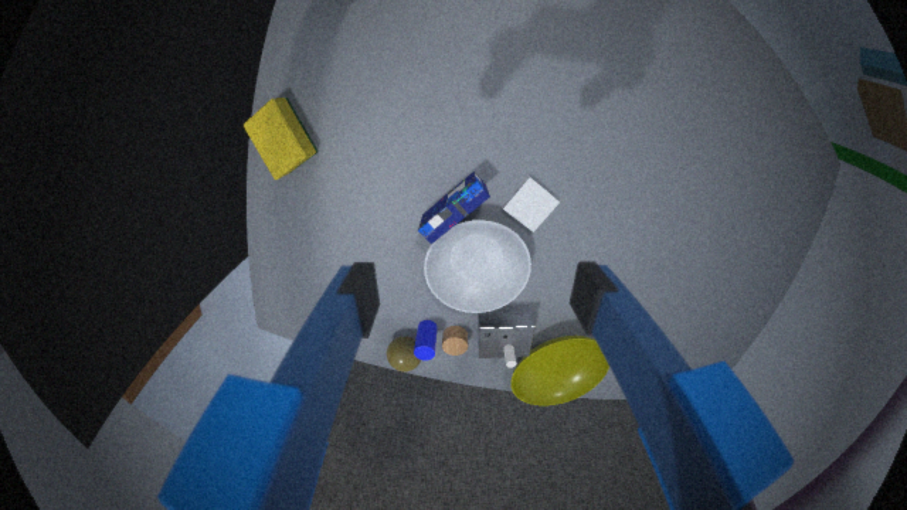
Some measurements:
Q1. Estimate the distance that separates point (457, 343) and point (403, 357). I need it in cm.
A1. 8.3

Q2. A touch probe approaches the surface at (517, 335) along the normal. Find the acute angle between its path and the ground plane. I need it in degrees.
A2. 89

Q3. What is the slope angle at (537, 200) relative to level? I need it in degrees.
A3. 0

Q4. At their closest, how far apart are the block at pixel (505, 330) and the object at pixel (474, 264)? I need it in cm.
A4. 1.6

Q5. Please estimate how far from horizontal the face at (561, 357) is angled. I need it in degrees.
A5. 0

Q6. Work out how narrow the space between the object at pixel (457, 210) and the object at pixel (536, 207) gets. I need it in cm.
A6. 3.4

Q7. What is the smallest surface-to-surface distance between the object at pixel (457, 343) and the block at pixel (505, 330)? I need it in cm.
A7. 1.5

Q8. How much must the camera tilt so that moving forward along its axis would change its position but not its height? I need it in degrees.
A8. 62

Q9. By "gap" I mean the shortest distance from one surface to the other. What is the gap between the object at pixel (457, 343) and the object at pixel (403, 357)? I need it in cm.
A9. 3.3

